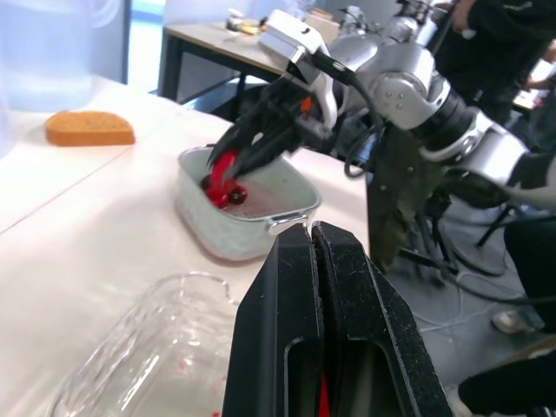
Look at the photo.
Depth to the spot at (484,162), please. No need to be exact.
About 34 centimetres
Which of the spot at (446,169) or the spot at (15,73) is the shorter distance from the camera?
The spot at (446,169)
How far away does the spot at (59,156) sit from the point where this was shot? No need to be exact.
About 46 centimetres
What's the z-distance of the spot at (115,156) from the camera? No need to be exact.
About 50 centimetres
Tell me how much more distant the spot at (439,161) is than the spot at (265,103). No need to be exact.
About 5 centimetres
